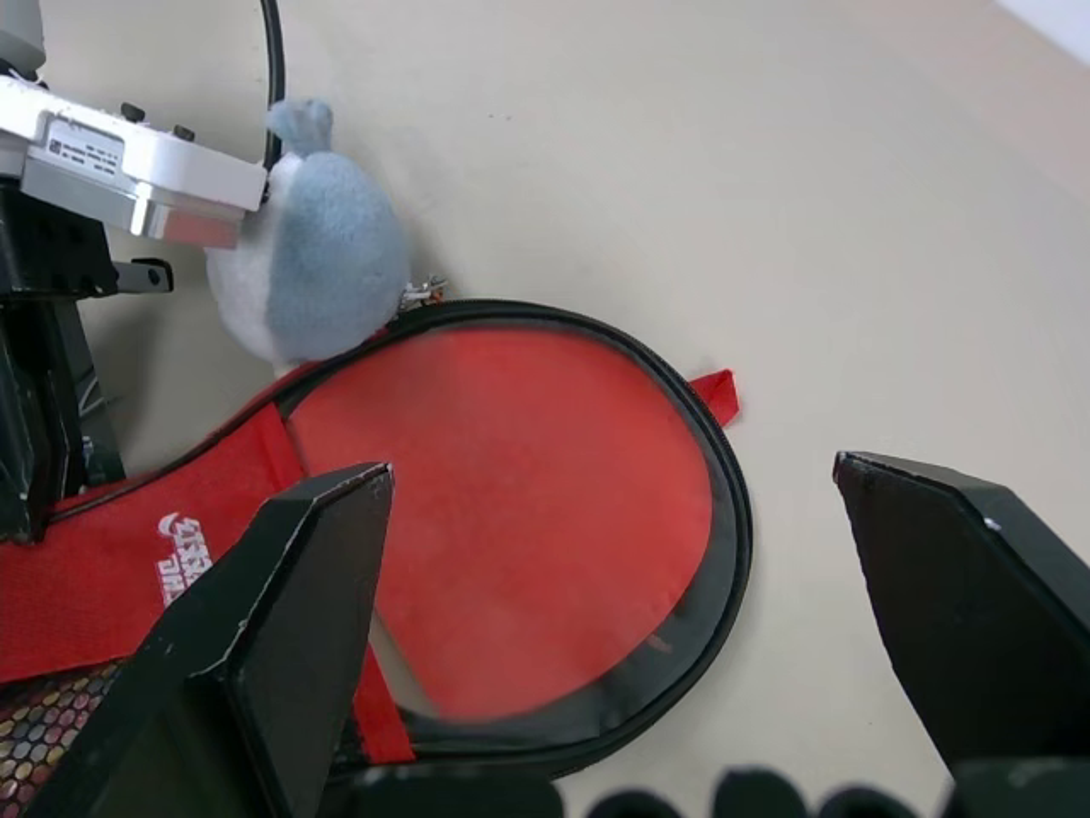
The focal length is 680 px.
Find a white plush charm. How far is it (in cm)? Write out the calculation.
Pixel: (312, 282)
Edge pixels: (213, 291), (376, 186)
Size in the image = sqrt((376 - 213)^2 + (291 - 186)^2) = 194 px
Real size: about 6.9 cm
Distance = focal length * real size / size in the image = 680 * 6.9 / 194 = 24.2 cm
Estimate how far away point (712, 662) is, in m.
0.22
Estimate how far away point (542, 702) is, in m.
0.21
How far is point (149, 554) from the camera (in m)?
0.21
